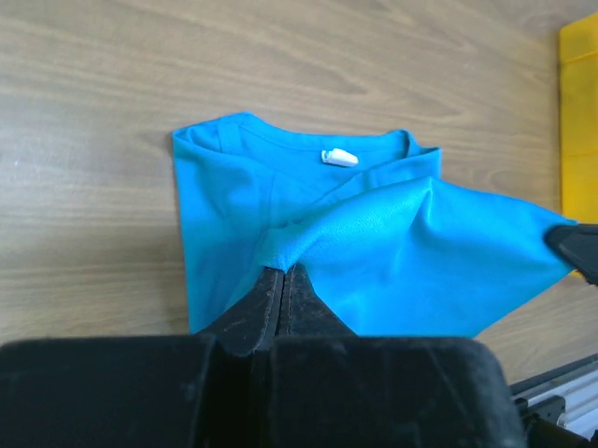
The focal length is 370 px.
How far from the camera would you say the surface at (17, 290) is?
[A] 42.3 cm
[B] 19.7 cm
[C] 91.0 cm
B
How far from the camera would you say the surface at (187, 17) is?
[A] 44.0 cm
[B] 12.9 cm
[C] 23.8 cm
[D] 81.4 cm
C
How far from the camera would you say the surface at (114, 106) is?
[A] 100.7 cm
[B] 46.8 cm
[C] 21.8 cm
C
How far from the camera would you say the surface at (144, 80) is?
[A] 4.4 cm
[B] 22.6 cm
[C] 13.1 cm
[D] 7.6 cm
B
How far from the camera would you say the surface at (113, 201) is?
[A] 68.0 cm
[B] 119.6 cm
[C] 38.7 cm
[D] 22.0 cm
D
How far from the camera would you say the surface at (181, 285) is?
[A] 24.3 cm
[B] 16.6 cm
A
